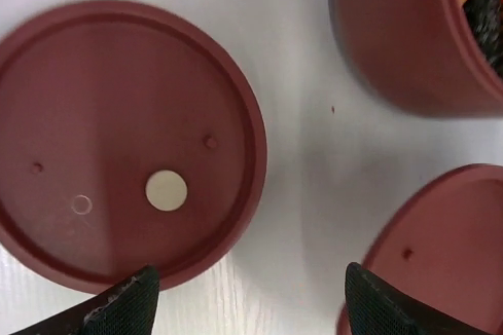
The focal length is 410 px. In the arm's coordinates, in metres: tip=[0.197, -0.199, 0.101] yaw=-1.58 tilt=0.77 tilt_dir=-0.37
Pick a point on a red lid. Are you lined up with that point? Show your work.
Red lid: at (107, 98)
Going straight down, the gripper lands at: (202, 233)
Error right in the image ~ -0.046 m
Error up in the image ~ 0.072 m
Image right, in the arm's axes = (cos(yaw), sin(yaw)) = (cos(-1.58), sin(-1.58)) = (-0.009, -1.000)
Image up, in the arm's axes = (-sin(yaw), cos(yaw)) = (1.000, -0.009)
Move = error right * image right + error up * image up = -0.046 * (-0.009, -1.000) + 0.072 * (1.000, -0.009) = (0.072, 0.045) m
Target = tip + move = (0.197, -0.199) + (0.072, 0.045) = (0.269, -0.154) m
Length of the move = sqrt(0.072**2 + 0.045**2) = 0.085 m
Lined up (within 0.02 m)? 0.085 >= 0.02, so no
